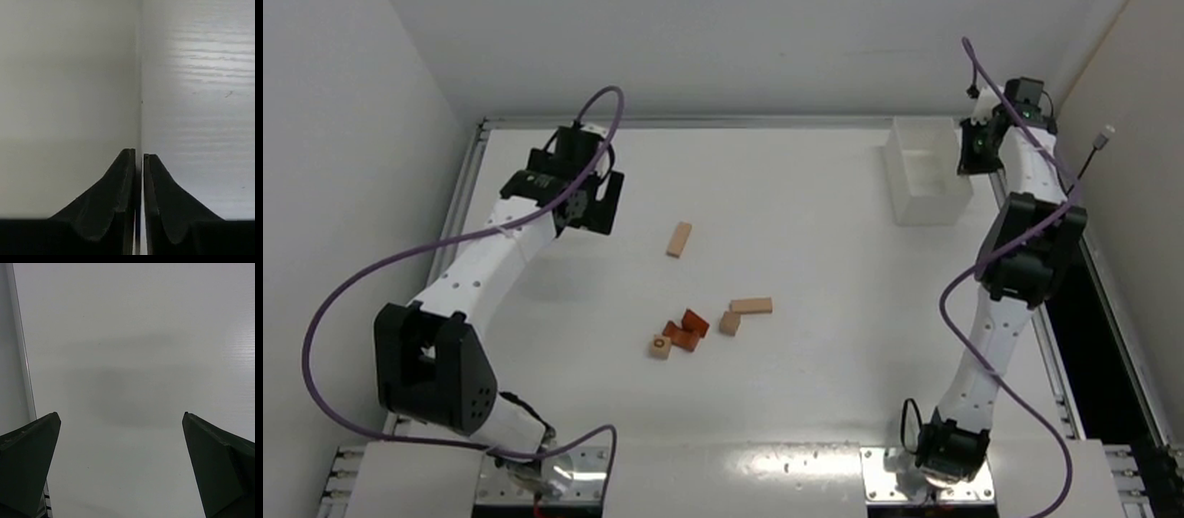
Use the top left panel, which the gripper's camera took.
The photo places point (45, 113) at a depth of 22.0 cm.
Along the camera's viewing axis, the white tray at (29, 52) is 21.0 cm out.
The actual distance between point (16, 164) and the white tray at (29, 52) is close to 7.2 cm.
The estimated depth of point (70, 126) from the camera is 22.1 cm.
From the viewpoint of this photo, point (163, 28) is 20.2 cm away.
